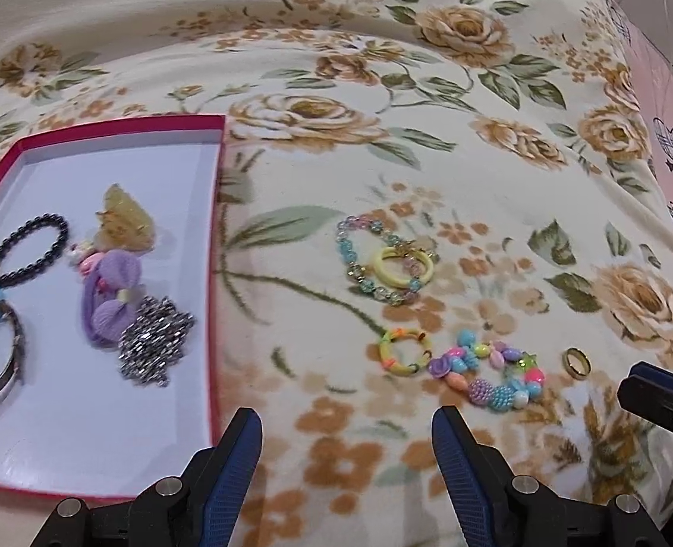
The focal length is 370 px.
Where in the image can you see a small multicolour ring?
(405, 351)

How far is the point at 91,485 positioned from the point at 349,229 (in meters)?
0.21

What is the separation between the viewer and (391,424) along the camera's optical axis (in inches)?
6.11

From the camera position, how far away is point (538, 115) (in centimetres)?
51.6

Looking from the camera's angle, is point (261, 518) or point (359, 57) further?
point (359, 57)

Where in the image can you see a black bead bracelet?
[27, 247]

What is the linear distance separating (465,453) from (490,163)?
1.103ft

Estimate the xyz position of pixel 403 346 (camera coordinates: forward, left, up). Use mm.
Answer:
(190, -36, -39)

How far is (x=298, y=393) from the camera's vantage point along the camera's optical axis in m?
0.16

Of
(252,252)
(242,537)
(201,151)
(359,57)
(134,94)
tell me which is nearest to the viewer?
(242,537)

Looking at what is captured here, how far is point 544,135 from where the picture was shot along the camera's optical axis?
455 millimetres

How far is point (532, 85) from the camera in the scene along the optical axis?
52.1cm

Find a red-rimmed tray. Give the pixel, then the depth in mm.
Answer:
(198, 270), 207 mm

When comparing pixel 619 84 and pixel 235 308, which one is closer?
pixel 235 308

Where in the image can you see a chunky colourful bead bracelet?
(491, 375)

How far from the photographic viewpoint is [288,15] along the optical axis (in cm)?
43.6

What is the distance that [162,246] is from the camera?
214mm

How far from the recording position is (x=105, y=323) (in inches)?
6.19

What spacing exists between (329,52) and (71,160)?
0.36 metres

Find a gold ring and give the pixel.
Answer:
(577, 363)

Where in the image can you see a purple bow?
(110, 301)

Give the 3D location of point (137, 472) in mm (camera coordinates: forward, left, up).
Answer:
(129, 92, -86)

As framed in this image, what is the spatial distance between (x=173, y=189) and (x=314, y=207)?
107 millimetres
